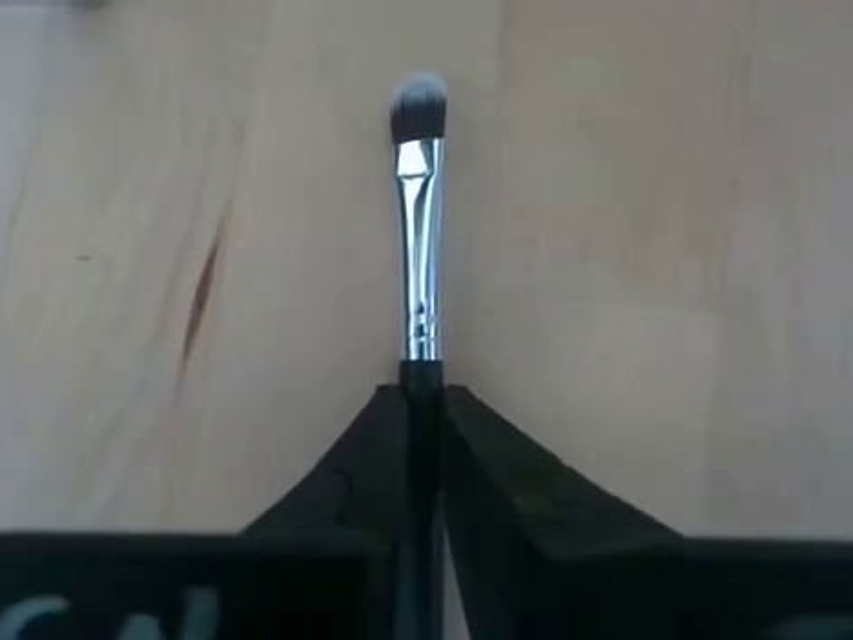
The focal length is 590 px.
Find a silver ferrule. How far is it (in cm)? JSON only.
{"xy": [418, 154], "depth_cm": 10.2}
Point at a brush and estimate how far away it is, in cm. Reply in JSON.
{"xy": [421, 93], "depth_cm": 10.3}
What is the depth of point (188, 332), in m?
0.102
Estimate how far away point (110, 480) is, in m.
0.100
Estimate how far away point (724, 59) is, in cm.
10.2
